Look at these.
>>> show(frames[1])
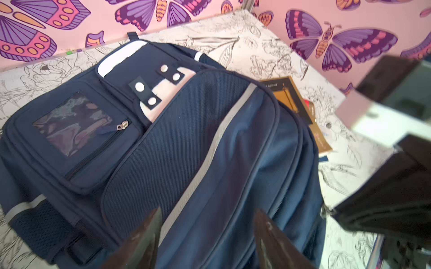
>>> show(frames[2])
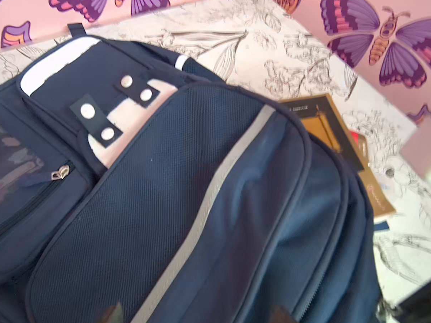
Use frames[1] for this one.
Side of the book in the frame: right.
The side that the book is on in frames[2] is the right.
